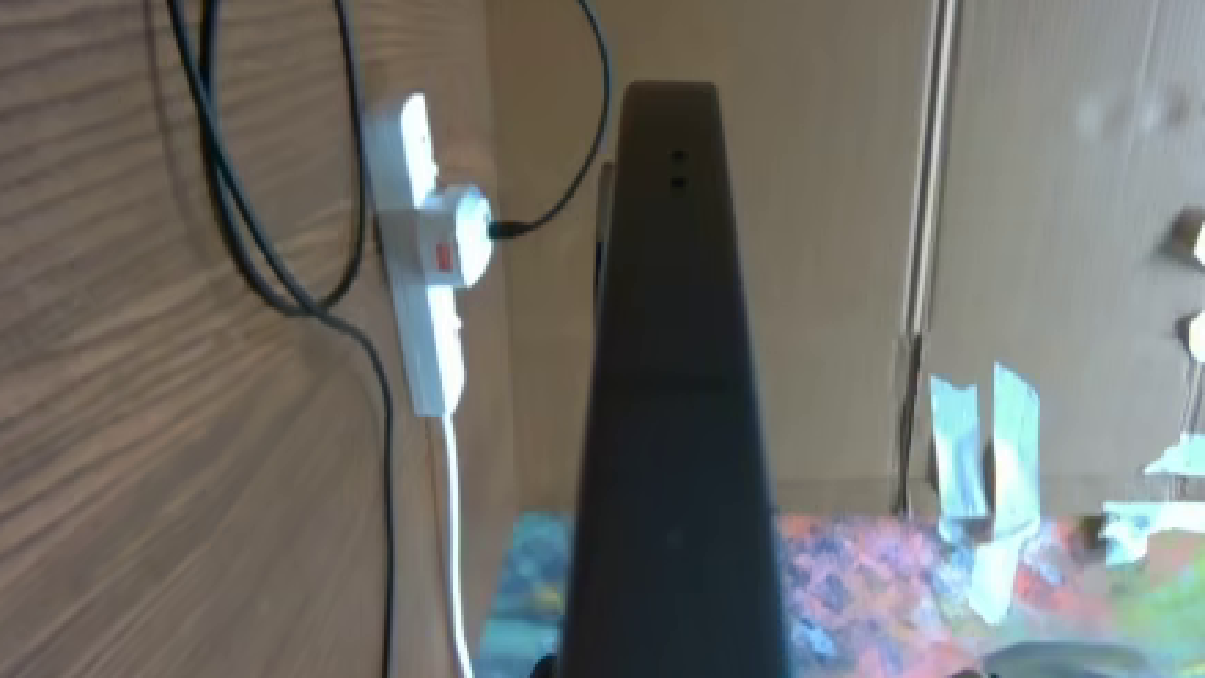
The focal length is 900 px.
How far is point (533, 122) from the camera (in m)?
0.90
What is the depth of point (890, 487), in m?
1.05
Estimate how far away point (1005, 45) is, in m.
0.87
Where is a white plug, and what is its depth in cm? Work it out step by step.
Position in the image: (432, 218)
Opposite edges: (385, 262), (491, 244)
Size in pixels = sqrt((491 - 385)^2 + (262 - 244)^2) = 108 px
Real size ≈ 6.4 cm
Depth = focal length * real size / size in pixels = 900 * 6.4 / 108 = 53.3 cm
